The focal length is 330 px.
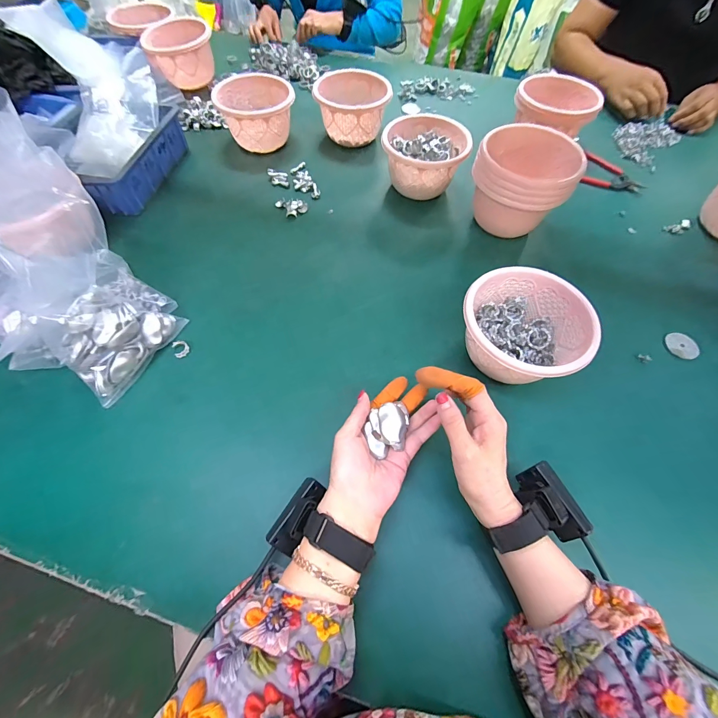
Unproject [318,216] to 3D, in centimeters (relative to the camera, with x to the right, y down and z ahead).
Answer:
(-7.1, -25.0, 58.1)

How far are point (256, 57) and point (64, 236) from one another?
75.7 cm

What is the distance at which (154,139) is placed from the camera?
0.591 m

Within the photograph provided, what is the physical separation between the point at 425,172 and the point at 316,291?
0.901 ft

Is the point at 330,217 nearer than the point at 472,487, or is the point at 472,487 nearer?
the point at 472,487

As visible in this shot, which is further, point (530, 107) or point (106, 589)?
point (530, 107)

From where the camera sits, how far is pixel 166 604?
0.313 m

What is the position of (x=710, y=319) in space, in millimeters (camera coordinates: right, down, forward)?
(533, -61, 503)

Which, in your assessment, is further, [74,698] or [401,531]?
[74,698]

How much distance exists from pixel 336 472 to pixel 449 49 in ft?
9.246

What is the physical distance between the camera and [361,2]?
0.854 metres

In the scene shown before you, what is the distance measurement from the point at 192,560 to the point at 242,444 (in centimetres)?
12.3

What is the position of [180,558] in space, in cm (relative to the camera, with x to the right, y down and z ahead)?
(-18.1, 20.2, 33.6)

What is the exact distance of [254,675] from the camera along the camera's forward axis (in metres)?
0.240

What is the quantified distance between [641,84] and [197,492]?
1.122m

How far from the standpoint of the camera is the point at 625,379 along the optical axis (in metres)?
0.471

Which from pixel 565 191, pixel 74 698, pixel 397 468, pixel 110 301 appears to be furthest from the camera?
pixel 74 698

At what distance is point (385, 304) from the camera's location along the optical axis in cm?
48.6

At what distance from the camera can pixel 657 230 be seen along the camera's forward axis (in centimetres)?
59.8

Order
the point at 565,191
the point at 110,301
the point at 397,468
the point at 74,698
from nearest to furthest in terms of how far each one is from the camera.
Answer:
the point at 397,468 → the point at 110,301 → the point at 565,191 → the point at 74,698

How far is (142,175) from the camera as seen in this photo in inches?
22.42

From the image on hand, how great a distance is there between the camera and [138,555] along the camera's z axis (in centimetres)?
33.0

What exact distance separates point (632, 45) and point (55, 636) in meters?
2.103
